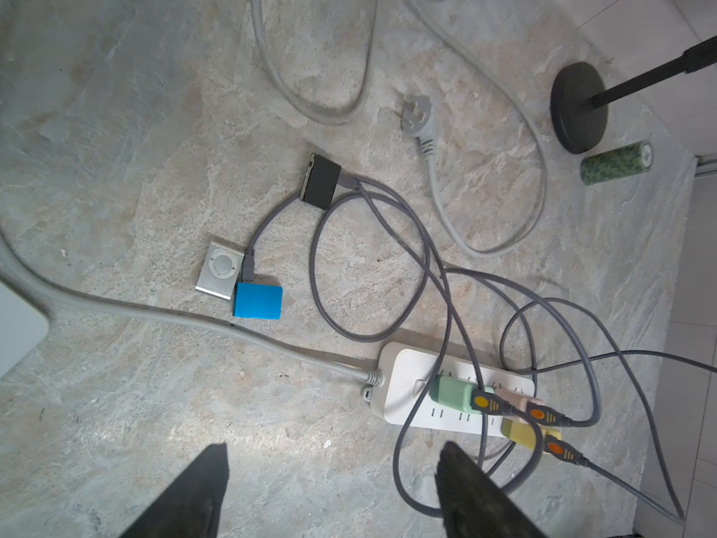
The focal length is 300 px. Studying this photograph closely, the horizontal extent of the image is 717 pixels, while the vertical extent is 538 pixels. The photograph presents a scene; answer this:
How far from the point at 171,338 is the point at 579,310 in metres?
0.56

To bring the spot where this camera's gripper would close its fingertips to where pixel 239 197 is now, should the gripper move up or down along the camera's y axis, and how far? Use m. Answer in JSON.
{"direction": "up", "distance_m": 0.111}

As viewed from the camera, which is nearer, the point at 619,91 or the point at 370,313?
the point at 370,313

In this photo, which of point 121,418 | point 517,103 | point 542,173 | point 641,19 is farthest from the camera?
point 641,19

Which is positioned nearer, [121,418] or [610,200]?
[121,418]

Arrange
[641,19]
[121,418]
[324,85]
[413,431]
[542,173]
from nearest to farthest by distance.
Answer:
1. [121,418]
2. [324,85]
3. [413,431]
4. [542,173]
5. [641,19]

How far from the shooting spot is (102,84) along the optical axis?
0.671 ft

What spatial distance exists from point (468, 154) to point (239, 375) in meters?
0.34

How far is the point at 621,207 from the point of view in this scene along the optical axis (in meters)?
0.54

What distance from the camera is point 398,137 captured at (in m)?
0.33

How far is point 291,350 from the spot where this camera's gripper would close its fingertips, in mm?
187

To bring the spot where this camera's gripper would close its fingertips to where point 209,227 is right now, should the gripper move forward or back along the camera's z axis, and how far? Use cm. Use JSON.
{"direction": "forward", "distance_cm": 14.7}

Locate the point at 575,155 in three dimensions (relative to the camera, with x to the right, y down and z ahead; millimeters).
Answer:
(315, -155, 478)

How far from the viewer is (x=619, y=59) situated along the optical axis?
53.5cm

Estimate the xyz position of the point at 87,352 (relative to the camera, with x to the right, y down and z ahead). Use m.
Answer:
(-0.198, 0.057, 0.199)

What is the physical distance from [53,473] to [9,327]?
0.10 m

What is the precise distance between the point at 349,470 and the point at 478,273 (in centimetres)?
25.8

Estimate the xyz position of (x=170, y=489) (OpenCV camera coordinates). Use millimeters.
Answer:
(-46, 50, 67)

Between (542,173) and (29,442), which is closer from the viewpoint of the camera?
(29,442)

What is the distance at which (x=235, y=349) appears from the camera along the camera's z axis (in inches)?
9.83

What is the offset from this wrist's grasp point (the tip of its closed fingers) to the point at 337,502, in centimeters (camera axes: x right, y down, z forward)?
(-1.4, 17.1, 20.6)

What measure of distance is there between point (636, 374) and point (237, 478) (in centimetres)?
69.4

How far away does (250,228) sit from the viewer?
0.837 feet

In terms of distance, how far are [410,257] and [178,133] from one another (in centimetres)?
24.1

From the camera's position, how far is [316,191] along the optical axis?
10.61 inches

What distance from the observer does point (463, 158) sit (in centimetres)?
37.1

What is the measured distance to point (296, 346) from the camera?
0.906 ft
